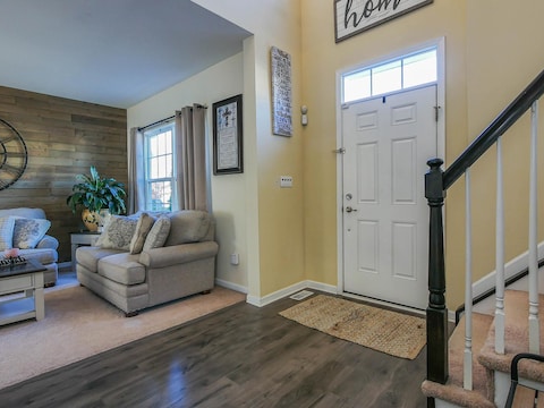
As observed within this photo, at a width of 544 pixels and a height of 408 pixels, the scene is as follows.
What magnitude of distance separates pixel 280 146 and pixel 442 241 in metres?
2.08

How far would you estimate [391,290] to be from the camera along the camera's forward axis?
9.36 feet

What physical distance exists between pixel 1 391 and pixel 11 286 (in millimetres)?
1130

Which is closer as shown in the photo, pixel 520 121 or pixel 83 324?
pixel 520 121

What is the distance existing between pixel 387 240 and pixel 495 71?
151 centimetres

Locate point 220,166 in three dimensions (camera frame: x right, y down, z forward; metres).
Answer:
(-0.61, -0.44, 3.54)

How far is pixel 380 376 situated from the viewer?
71.3 inches

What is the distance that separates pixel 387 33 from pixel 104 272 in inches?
137

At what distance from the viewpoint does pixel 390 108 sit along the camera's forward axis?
2767 mm

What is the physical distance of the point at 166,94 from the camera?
14.4ft

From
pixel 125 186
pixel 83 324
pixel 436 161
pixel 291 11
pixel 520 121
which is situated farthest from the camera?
pixel 125 186

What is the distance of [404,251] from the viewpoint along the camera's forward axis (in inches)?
108

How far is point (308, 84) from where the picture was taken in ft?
10.9

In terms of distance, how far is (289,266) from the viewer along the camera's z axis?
3.26 m

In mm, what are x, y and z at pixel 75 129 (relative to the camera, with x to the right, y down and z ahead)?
(-3094, -1165, 4690)

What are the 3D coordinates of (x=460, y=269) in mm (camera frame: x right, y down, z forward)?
(1483, 514, 2452)

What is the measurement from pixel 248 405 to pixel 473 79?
259 cm

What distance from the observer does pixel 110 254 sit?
3249mm

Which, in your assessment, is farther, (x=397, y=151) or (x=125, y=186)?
(x=125, y=186)

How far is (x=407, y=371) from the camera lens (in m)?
1.86

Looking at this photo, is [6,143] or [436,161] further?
[6,143]

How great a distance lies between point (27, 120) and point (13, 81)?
556 millimetres

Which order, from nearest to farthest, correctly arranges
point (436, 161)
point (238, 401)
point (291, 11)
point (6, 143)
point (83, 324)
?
point (436, 161), point (238, 401), point (83, 324), point (291, 11), point (6, 143)
